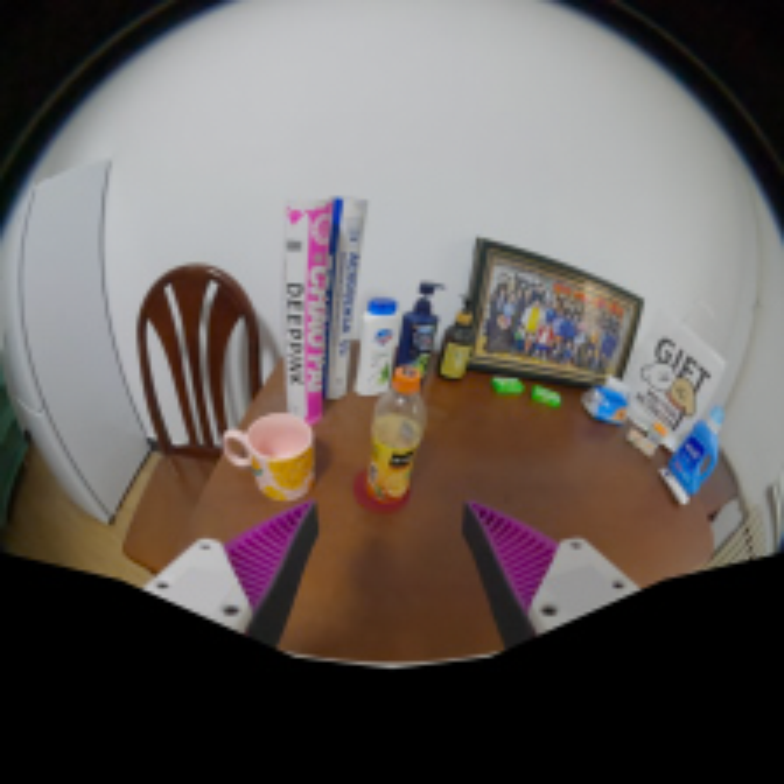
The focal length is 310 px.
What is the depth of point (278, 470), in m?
0.37
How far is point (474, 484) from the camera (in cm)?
49.8
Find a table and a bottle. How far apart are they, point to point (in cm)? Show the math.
Table: at (421, 561), depth ≈ 36.8 cm
Bottle: at (400, 428), depth ≈ 34.2 cm
Difference in the image plane ≈ 19.2 cm
Depth difference = 36.8 − 34.2 = 2.6 cm
Distance = √(difference in the image plane² + depth difference²) = √(19.2² + 2.6²) = 19.4 cm
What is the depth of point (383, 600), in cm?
31.4
